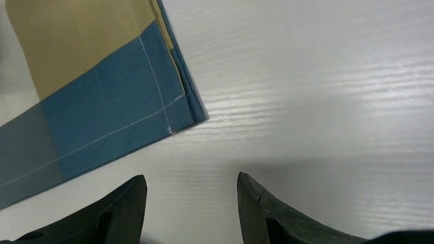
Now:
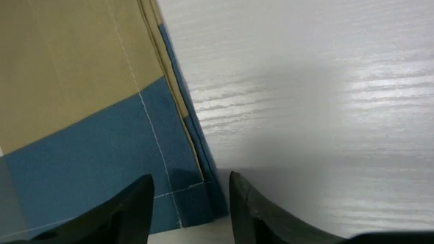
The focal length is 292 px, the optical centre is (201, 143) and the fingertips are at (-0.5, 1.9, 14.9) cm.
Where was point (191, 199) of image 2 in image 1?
[176, 109]
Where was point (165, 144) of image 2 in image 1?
[157, 72]
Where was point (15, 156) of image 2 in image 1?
[49, 101]
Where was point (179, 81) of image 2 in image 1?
[166, 23]
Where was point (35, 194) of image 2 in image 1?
[64, 128]
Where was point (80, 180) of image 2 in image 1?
[97, 111]
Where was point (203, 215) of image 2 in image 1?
[186, 120]
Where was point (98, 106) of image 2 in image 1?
[109, 50]
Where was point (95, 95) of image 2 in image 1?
[107, 43]
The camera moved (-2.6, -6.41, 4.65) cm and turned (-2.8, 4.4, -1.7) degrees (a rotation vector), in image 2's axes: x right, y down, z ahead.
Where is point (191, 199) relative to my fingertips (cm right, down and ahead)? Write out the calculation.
In image 1: (176, 109)
Lens distortion: small
Corrected for the turn = (176, 109) rotated by (2.8, -4.4, 1.7) degrees = (154, 93)
Shift in y = 93 - 199 = -106 px
Pixels from centre = 93 - 143 = -50 px
Depth = (focal length * move down - pixels from centre * move ahead) / shift = (292 * (-6.41) - (-50) * 4.65) / (-106) = (-1871.72 - (-232.5)) / (-106) = -1639.22 / (-106) = 15.5 cm
Right of the camera = (x - centre x) * depth / focal length = (191 - 201) * 15.5 / 292 = -0.5 cm
Down from the camera = (y - centre y) * depth / focal length = (199 - 143) * 15.5 / 292 = 3.0 cm
From the fingertips = (right, down, depth) - fingertips = (-0.5, 3.0, 15.5) - (-0.5, 1.9, 14.9) = (0.0, 1.1, 0.6) cm
Would the fingertips close on that exact spot? maybe
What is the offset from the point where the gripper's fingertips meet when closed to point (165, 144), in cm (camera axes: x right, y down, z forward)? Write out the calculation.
In image 1: (157, 72)
Lens distortion: small
Corrected for the turn = (157, 72) rotated by (2.8, -4.4, 1.7) degrees = (135, 54)
Shift in y = 54 - 144 = -90 px
Pixels from centre = 54 - 143 = -89 px
Depth = (focal length * move down - pixels from centre * move ahead) / shift = (292 * (-6.41) - (-89) * 4.65) / (-90) = (-1871.72 - (-413.85)) / (-90) = -1457.87 / (-90) = 16.2 cm
Right of the camera = (x - centre x) * depth / focal length = (165 - 201) * 16.2 / 292 = -2.0 cm
Down from the camera = (y - centre y) * depth / focal length = (144 - 143) * 16.2 / 292 = 0.1 cm
From the fingertips = (right, down, depth) - fingertips = (-2.0, 0.1, 16.2) - (-0.5, 1.9, 14.9) = (-1.5, -1.8, 1.3) cm
Would the fingertips close on that exact spot? no
